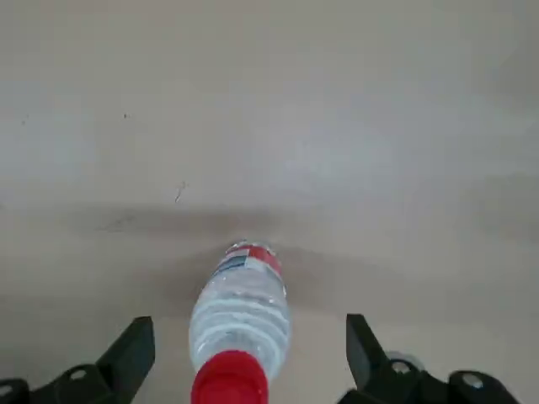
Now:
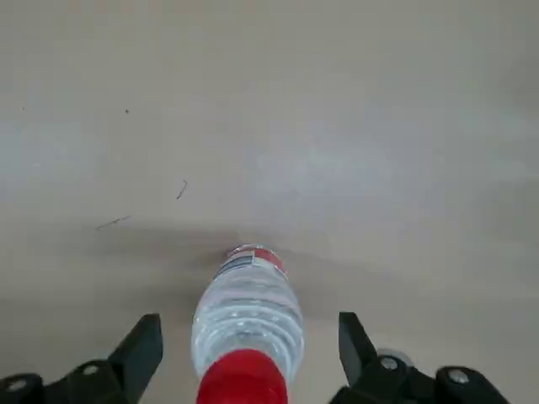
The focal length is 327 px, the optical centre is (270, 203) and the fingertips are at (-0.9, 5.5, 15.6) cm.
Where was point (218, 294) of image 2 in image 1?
[212, 296]
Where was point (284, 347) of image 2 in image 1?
[271, 348]
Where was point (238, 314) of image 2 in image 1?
[230, 316]
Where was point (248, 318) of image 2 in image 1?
[239, 319]
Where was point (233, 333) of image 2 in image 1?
[226, 331]
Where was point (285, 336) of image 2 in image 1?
[273, 337]
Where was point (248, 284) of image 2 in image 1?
[240, 287]
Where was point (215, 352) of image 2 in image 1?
[209, 348]
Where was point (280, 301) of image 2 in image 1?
[270, 304]
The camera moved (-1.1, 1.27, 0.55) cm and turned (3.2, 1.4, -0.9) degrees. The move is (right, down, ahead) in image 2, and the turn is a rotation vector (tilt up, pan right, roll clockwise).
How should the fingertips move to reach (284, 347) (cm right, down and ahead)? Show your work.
Match in image 1: (271, 348)
Lens distortion: small
Corrected for the turn = (271, 348) rotated by (-3.2, -1.4, 0.9) degrees = (260, 370)
Disparity in x = 260 - 284 = -24 px
Pixels from centre = 260 - 270 = -10 px
Depth = (focal length * move right - pixels from centre * move ahead) / disparity = (327 * (-1.1) - (-10) * 0.55) / (-24) = (-359.7 - (-5.5)) / (-24) = -354.2 / (-24) = 14.8 cm
Right of the camera = (x - centre x) * depth / focal length = (284 - 270) * 14.8 / 327 = 0.6 cm
Down from the camera = (y - centre y) * depth / focal length = (347 - 203) * 14.8 / 327 = 6.5 cm
From the fingertips = (right, down, depth) - fingertips = (0.6, 6.5, 14.8) - (-0.9, 5.5, 15.6) = (1.5, 1.0, -0.8) cm
Between the fingers? maybe
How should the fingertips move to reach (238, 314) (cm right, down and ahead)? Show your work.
Match in image 1: (230, 316)
Lens distortion: small
Corrected for the turn = (230, 316) rotated by (-3.2, -1.4, 0.9) degrees = (219, 337)
Disparity in y = 337 - 314 = 23 px
Pixels from centre = 337 - 203 = 134 px
Depth = (focal length * move down - pixels from centre * move ahead) / disparity = (327 * 1.27 - 134 * 0.55) / 23 = (415.29 - 73.7) / 23 = 341.59 / 23 = 14.9 cm
Right of the camera = (x - centre x) * depth / focal length = (238 - 270) * 14.9 / 327 = -1.5 cm
Down from the camera = (y - centre y) * depth / focal length = (314 - 203) * 14.9 / 327 = 5.1 cm
From the fingertips = (right, down, depth) - fingertips = (-1.5, 5.1, 14.9) - (-0.9, 5.5, 15.6) = (-0.6, -0.4, -0.7) cm
Between the fingers? yes
